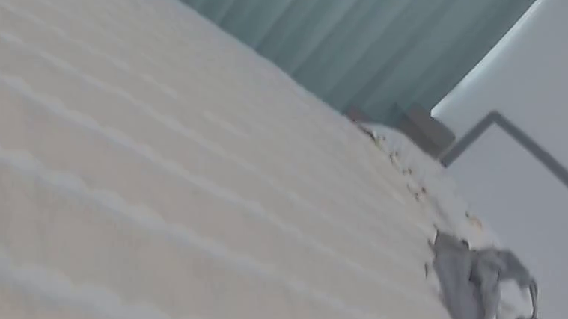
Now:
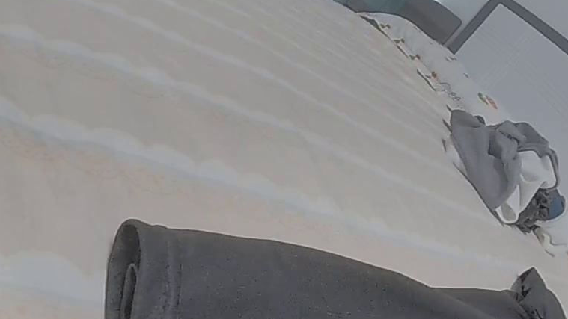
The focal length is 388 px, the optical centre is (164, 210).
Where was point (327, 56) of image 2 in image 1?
[320, 179]
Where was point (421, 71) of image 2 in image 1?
[412, 186]
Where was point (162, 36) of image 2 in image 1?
[159, 168]
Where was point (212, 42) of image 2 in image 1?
[209, 172]
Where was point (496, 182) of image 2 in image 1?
[474, 311]
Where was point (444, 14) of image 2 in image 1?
[439, 128]
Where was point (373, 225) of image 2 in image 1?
out of view
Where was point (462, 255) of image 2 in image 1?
out of view
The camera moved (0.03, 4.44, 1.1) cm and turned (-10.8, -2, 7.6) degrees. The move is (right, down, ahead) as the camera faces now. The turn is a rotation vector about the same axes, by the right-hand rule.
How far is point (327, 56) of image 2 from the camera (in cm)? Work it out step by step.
Match in image 1: (320, 179)
Lens distortion: too large to triangulate
Depth ≈ 52.3 cm
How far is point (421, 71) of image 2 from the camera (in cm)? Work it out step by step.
Match in image 1: (412, 186)
Lens distortion: too large to triangulate
Depth ≈ 101.1 cm
